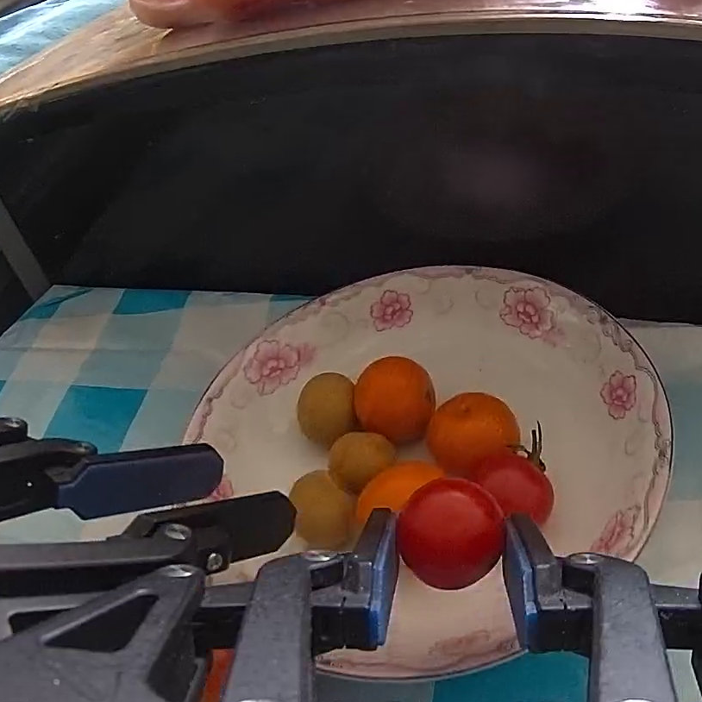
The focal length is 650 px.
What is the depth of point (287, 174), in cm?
27.8
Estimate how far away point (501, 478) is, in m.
0.212
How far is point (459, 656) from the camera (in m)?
0.173
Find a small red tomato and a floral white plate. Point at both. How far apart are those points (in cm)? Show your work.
Small red tomato: at (452, 519), depth ≈ 13.7 cm
Floral white plate: at (515, 336), depth ≈ 27.8 cm
Offset in the image plane ≈ 5.6 cm
Depth offset = 27.8 - 13.7 = 14.1 cm
Straight-line distance = sqrt(offset in the image plane^2 + depth offset^2) = sqrt(5.6^2 + 14.1^2) = 15.2 cm
